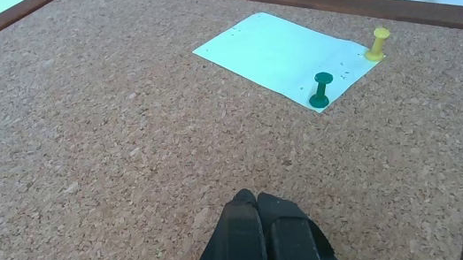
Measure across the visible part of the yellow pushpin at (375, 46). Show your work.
Real size ≈ 1.3 cm
Edges: (372, 61), (381, 28)
Apparent size = √((381 - 372)² + (61 - 28)²) = 34 px
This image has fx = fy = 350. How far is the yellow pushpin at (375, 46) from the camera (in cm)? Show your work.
Distance from the camera = focal length × real size / apparent size = 350 × 1.3 / 34 = 13.4 cm
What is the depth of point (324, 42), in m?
0.162
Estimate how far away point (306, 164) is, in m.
0.116
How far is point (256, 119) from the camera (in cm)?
13.2
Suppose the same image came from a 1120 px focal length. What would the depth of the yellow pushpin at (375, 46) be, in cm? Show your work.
Distance from the camera = focal length × real size / apparent size = 1120 × 1.3 / 34 = 42.8 cm
